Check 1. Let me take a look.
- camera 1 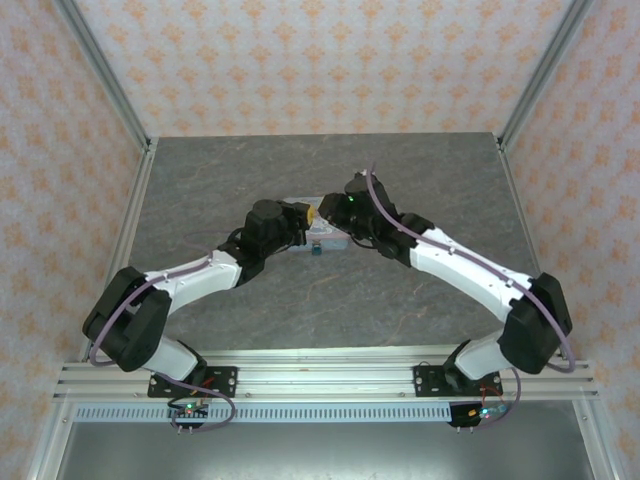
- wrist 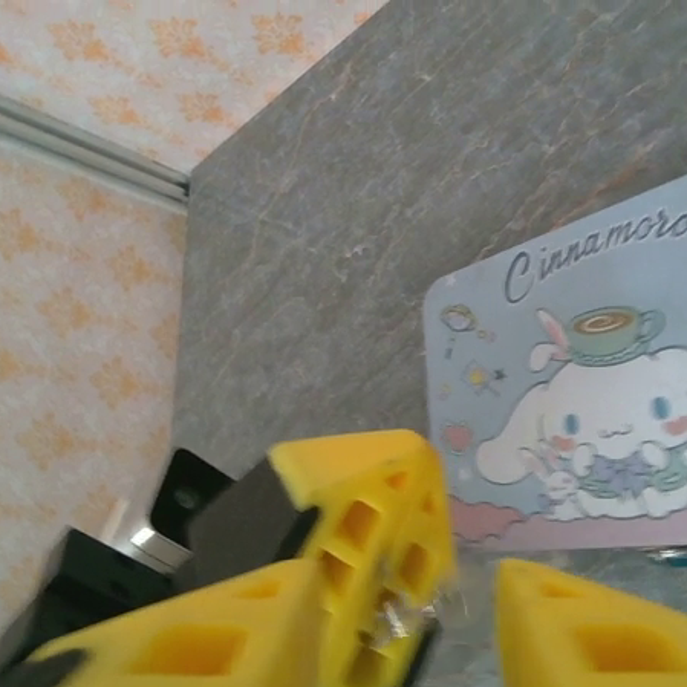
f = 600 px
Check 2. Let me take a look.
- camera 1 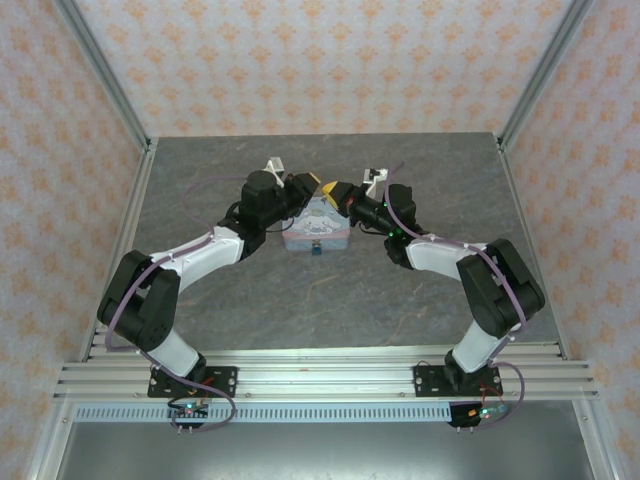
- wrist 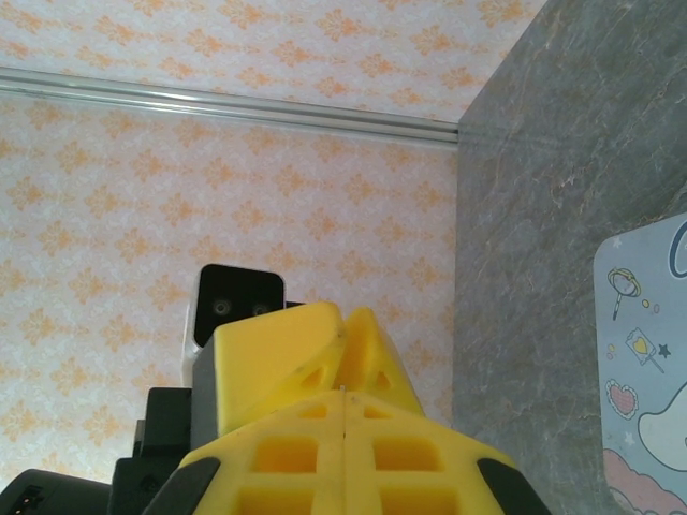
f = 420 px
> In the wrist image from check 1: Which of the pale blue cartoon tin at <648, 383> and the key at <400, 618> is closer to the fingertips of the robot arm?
closer: the key
